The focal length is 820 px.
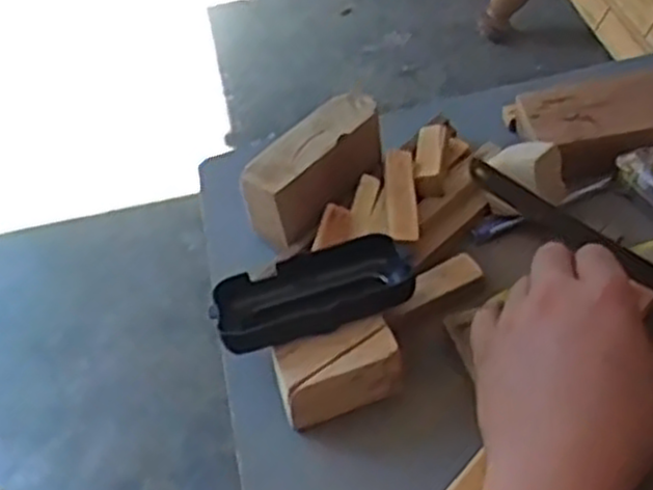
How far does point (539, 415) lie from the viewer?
1.127 ft

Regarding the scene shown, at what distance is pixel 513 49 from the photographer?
4.873 feet

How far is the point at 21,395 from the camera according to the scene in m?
1.149

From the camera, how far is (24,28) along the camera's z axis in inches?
82.60

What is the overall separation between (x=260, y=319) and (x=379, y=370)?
0.073 m

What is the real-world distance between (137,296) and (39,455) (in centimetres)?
27.2

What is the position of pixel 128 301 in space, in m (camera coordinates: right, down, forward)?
(-0.296, 0.086, 1.234)

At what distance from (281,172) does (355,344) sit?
0.119 m

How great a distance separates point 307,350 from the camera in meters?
0.437

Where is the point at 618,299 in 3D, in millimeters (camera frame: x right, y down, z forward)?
(135, 25, 370)

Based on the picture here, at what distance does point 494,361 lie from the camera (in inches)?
14.98

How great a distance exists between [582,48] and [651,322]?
114.1cm

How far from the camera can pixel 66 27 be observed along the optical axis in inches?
83.09

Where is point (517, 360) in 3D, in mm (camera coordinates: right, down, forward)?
(88, 53, 367)

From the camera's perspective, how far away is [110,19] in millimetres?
2117

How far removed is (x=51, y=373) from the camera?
1171 mm
